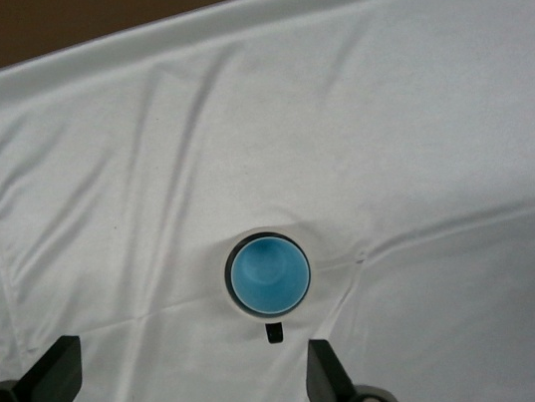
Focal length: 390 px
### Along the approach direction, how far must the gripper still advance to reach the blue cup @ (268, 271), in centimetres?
22.8 cm

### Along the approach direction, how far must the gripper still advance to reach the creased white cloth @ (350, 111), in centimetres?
31.0 cm

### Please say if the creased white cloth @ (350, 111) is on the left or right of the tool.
right

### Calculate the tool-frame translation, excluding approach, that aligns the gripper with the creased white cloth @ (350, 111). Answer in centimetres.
right 16.6 cm, then up 15.4 cm

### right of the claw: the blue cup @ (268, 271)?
yes

